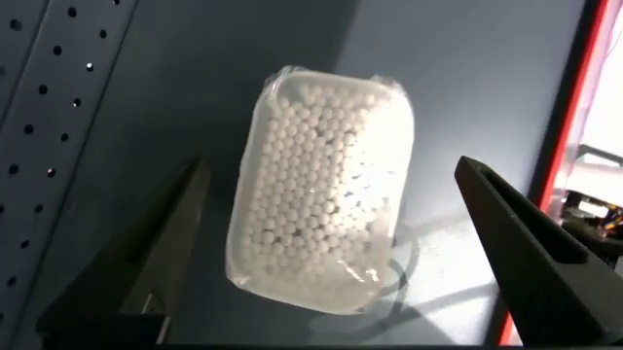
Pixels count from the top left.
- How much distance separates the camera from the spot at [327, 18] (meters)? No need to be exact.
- Roughly 0.21m from the viewpoint.
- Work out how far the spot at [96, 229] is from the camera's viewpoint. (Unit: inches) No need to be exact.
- I'd estimate 9in.
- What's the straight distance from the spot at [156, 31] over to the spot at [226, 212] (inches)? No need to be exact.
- 5in
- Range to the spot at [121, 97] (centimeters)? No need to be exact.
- The camera is 22cm from the spot at [121, 97].
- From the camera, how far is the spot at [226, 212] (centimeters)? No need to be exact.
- Approximately 21cm.
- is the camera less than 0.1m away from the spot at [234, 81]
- Nope.
